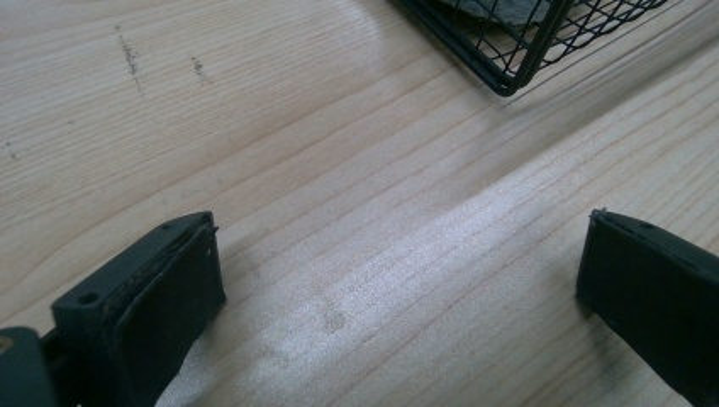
Operator: the depth at the basket at column 509, row 80?
A: 69 mm B: 115 mm
Robot: B
Operator: what depth is point column 226, row 66 at
A: 132 mm B: 234 mm
Robot: A
Operator: I want the one farther from the camera, point column 124, row 177 or point column 292, row 66.
A: point column 292, row 66 B: point column 124, row 177
Robot: A
Operator: distance camera point column 150, row 175
A: 112 mm B: 38 mm C: 66 mm
Robot: A
Operator: Estimate the distance from the camera to point column 462, row 350.
A: 51 mm B: 28 mm C: 16 mm D: 91 mm
Robot: D
